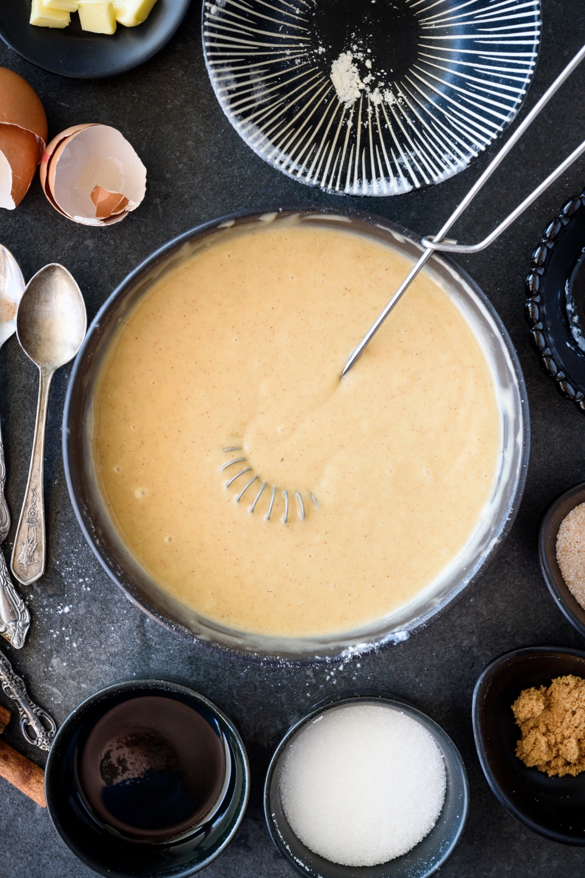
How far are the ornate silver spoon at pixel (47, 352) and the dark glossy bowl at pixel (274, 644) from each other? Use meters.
0.168 meters.
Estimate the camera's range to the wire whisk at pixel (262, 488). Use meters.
0.420 meters.
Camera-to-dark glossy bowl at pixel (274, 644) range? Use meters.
0.429 meters.
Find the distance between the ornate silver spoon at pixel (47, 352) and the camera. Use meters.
0.447 meters.
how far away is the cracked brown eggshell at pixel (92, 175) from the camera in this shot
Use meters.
0.439 meters.
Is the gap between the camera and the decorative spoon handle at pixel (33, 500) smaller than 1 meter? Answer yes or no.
Yes.
